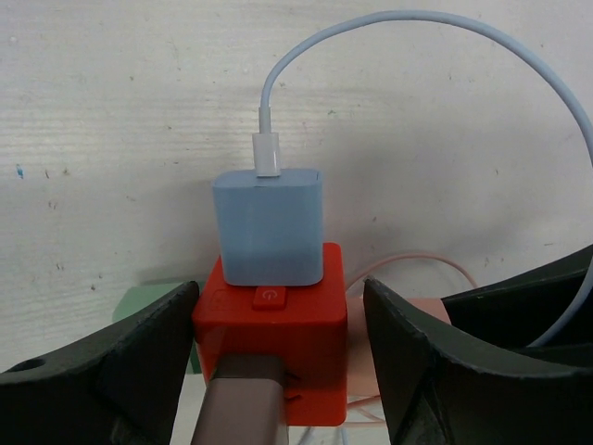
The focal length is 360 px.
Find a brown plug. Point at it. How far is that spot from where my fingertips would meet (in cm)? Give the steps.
Where the fingertips would meet: pixel (282, 285), depth ≈ 14.8 cm
Brown plug: pixel (243, 413), depth ≈ 11.3 cm
Forward = object depth - fingertip depth = 11.3 - 14.8 = -3.5 cm
Right of the fingertips ≈ -1.1 cm
Down from the fingertips ≈ 3.5 cm
Distance = √(forward² + right² + down²) = √((-3.5)² + (-1.1)² + 3.5²) = 5.1 cm
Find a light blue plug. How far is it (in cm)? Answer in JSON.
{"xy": [268, 227], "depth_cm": 13.6}
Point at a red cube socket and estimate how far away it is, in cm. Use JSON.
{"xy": [317, 336], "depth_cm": 13.0}
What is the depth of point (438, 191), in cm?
24.2
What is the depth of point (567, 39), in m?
0.258
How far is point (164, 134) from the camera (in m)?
0.182
